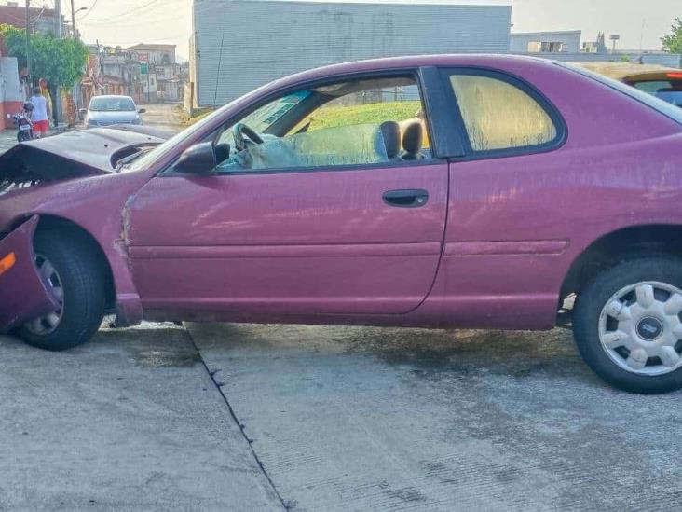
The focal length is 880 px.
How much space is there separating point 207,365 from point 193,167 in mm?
1098

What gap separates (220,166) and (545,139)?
165 centimetres

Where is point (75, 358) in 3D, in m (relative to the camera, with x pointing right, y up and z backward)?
(-1.44, -0.56, -4.78)

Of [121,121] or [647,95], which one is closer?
[647,95]

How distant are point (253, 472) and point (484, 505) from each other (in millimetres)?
921

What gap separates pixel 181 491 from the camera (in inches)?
131

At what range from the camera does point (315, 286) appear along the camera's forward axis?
441cm

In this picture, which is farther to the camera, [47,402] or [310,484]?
[47,402]

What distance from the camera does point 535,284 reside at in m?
4.27

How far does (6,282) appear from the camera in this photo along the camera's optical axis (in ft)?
15.7

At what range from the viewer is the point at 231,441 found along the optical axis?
149 inches

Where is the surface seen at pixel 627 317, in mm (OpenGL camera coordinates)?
(1374, -295, -4215)

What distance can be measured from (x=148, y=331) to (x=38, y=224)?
39.6 inches

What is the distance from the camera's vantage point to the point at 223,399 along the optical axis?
4273 mm

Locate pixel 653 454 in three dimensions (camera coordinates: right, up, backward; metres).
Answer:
(1.30, -0.83, -3.67)

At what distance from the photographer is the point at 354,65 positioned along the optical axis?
4641 mm

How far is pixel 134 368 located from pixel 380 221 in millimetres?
1557

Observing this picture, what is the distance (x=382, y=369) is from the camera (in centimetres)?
472

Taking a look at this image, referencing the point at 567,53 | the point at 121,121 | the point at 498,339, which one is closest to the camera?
the point at 498,339

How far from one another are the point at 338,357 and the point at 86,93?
208ft

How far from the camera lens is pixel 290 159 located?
454 centimetres

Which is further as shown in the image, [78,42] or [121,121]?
[78,42]

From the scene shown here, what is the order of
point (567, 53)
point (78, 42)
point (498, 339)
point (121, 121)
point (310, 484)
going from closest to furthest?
1. point (310, 484)
2. point (498, 339)
3. point (121, 121)
4. point (78, 42)
5. point (567, 53)
